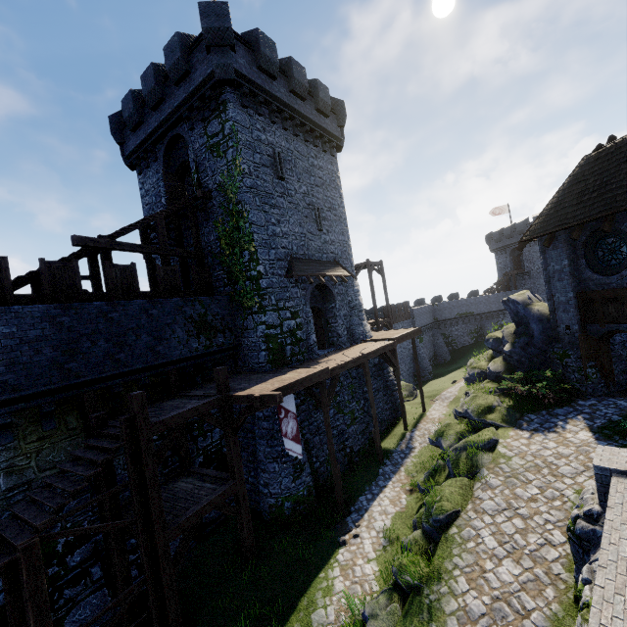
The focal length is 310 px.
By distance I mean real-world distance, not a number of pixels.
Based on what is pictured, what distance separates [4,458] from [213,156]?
14522 millimetres

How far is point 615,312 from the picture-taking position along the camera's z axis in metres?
12.8

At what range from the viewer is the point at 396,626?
7.32 metres

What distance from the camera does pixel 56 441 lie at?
32.4 feet

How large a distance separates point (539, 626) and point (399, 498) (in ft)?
23.1

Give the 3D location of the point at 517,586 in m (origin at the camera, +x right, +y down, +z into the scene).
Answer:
(4.73, 6.31, 7.25)

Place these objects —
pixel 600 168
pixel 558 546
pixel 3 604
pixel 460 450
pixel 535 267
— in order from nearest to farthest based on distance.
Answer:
pixel 558 546 < pixel 3 604 < pixel 460 450 < pixel 600 168 < pixel 535 267

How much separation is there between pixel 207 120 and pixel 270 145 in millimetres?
3353

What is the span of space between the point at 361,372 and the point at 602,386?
462 inches

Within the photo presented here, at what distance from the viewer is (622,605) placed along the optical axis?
3.74 metres

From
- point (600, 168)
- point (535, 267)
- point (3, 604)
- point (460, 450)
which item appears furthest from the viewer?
point (535, 267)

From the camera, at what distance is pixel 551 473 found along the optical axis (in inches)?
390

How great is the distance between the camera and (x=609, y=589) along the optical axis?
396 centimetres

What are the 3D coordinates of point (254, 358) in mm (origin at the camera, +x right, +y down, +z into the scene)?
(-2948, 2217, 15594)

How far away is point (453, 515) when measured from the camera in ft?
31.2

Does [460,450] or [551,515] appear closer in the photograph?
[551,515]

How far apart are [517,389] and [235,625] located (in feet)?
45.0

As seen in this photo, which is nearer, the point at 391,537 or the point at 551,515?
the point at 551,515

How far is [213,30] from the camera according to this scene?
46.4ft

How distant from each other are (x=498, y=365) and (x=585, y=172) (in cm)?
980

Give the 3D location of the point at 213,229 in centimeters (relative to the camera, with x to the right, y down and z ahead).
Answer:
(-530, -442, 1655)

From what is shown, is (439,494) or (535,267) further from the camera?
(535,267)

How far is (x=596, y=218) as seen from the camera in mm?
12406
